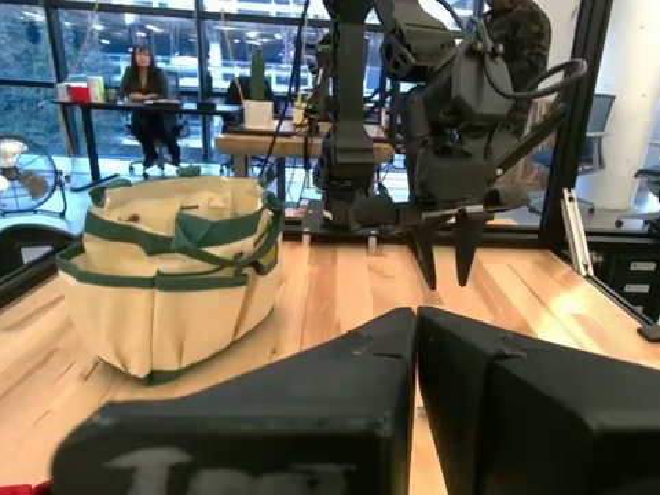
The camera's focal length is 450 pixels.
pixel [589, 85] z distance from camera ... 0.634 m
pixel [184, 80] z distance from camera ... 4.125 m
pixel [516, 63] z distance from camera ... 0.402 m
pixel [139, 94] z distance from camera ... 3.963 m
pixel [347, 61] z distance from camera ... 0.640 m
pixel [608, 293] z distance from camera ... 0.570 m
